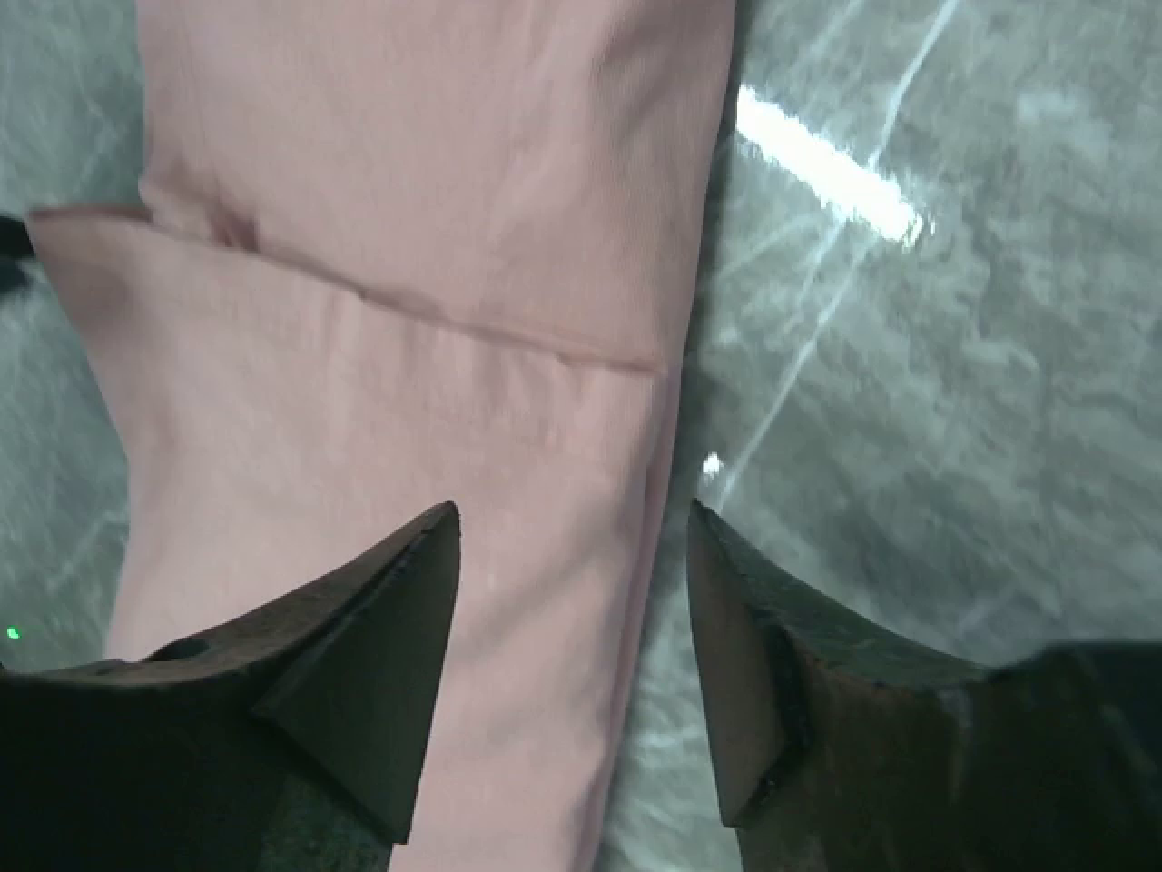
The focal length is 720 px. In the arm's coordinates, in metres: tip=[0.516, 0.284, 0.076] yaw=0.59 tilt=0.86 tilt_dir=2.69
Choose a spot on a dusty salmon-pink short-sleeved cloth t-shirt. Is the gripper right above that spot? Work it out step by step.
Dusty salmon-pink short-sleeved cloth t-shirt: pixel (393, 291)
Going straight down, the gripper lands at: (655, 482)
Offset right in the image: about -0.098 m
Offset up in the image: about 0.050 m
Image right, in the arm's axes = (cos(yaw), sin(yaw)) = (cos(0.59), sin(0.59)) = (0.831, 0.556)
Image up, in the arm's axes = (-sin(yaw), cos(yaw)) = (-0.556, 0.831)
Move = offset right * image right + offset up * image up = -0.098 * (0.831, 0.556) + 0.050 * (-0.556, 0.831) = (-0.109, -0.013) m
Target = tip + move = (0.516, 0.284) + (-0.109, -0.013) = (0.407, 0.271) m
Length of the move = sqrt((-0.109)^2 + (-0.013)^2) = 0.110 m
Lined up (within 0.02 m)? 0.110 >= 0.02, so no
